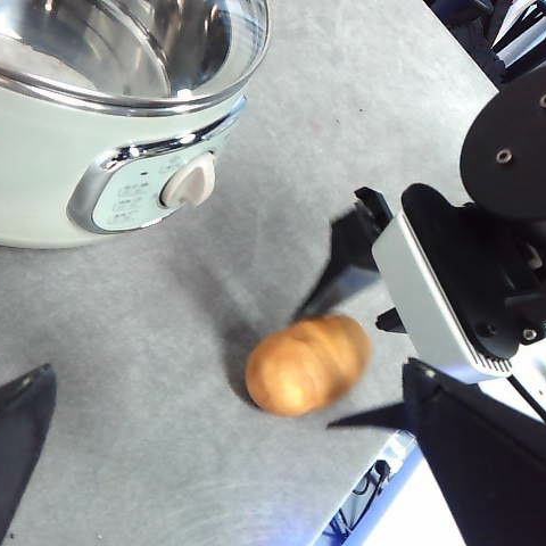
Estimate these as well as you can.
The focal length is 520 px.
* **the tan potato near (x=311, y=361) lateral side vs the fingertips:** right
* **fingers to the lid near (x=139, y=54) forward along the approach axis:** 30.1 cm
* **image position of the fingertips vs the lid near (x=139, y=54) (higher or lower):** lower
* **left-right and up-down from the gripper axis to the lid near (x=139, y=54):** left 6.7 cm / up 9.0 cm
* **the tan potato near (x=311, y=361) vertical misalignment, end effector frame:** down 9.5 cm
